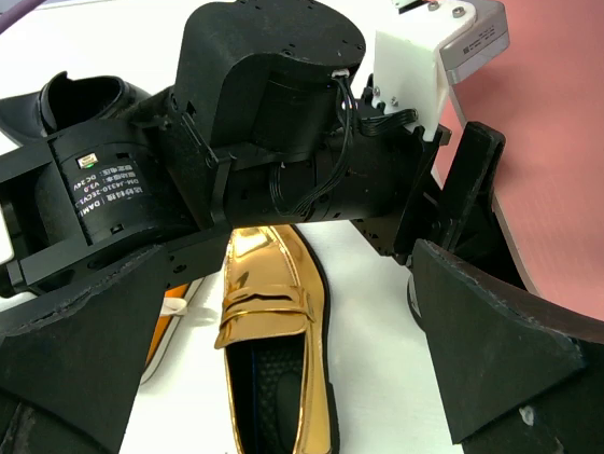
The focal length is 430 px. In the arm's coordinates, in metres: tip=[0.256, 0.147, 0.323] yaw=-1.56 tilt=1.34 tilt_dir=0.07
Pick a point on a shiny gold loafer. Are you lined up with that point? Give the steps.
Shiny gold loafer: at (276, 305)
Where the gripper would land if lowered straight down: (377, 350)
Gap right in the image ≈ -0.078 m
Gap up in the image ≈ 0.033 m
Image right, in the arm's axes = (cos(yaw), sin(yaw)) = (cos(-1.56), sin(-1.56)) = (0.011, -1.000)
Image up, in the arm's axes = (-sin(yaw), cos(yaw)) = (1.000, 0.011)
Move = gap right × image right + gap up × image up = -0.078 × (0.011, -1.000) + 0.033 × (1.000, 0.011) = (0.032, 0.078) m
Goal = tip + move = (0.256, 0.147) + (0.032, 0.078) = (0.288, 0.225) m
Length of the move = √(0.032² + 0.078²) = 0.084 m
Lined up (within 0.02 m)? 0.084 ≥ 0.02, so no
